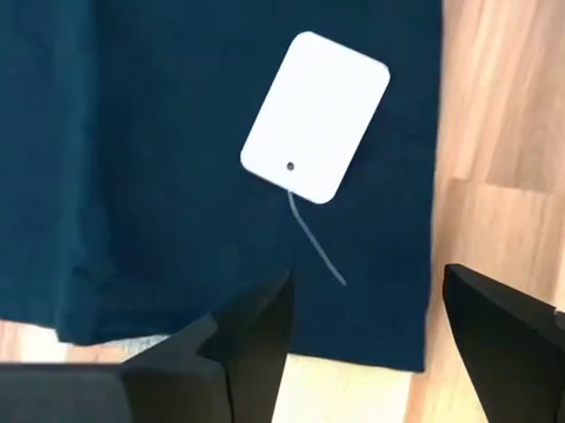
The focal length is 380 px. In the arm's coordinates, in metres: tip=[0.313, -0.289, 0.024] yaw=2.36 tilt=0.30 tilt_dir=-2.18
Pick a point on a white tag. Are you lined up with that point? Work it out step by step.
White tag: pixel (316, 115)
Where the gripper would land: (367, 267)
Gap right in the image ~ -0.017 m
Gap up in the image ~ 0.052 m
Image right, in the arm's axes = (cos(yaw), sin(yaw)) = (cos(2.36), sin(2.36)) = (-0.710, 0.704)
Image up, in the arm's axes = (-sin(yaw), cos(yaw)) = (-0.704, -0.710)
Move = gap right * image right + gap up * image up = -0.017 * (-0.710, 0.704) + 0.052 * (-0.704, -0.710) = (-0.025, -0.049) m
Goal = tip + move = (0.313, -0.289) + (-0.025, -0.049) = (0.288, -0.338) m
Length of the move = sqrt((-0.025)**2 + (-0.049)**2) = 0.055 m
Lined up (within 0.02 m)? 0.055 >= 0.02, so no
